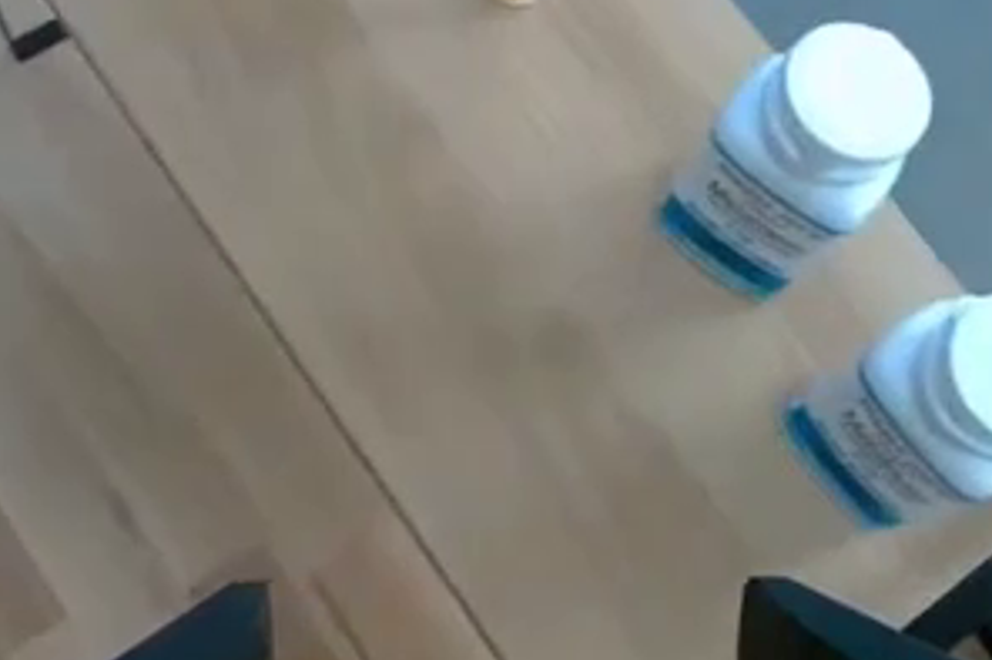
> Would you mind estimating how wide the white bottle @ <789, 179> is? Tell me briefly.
It's about 4.9cm across.
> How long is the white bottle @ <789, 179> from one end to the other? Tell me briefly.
8.5cm.
